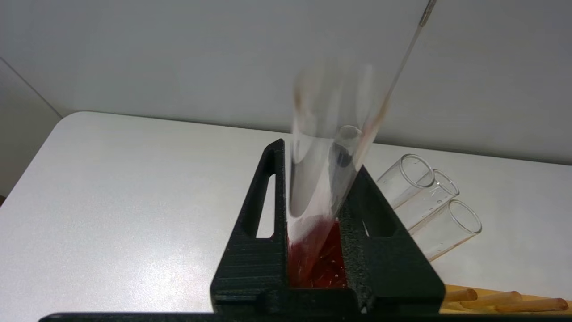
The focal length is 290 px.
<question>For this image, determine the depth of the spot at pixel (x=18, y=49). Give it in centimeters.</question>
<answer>29.8 centimeters.</answer>
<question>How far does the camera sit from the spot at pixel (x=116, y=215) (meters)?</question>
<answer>0.308 meters.</answer>
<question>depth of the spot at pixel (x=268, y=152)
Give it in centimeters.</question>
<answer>12.1 centimeters.</answer>
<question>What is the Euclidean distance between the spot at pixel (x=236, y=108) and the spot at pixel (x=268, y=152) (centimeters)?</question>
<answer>23.5 centimeters.</answer>
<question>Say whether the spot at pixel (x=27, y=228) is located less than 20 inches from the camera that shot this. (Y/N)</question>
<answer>Y.</answer>
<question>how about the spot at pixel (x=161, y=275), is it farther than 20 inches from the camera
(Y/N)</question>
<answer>N.</answer>
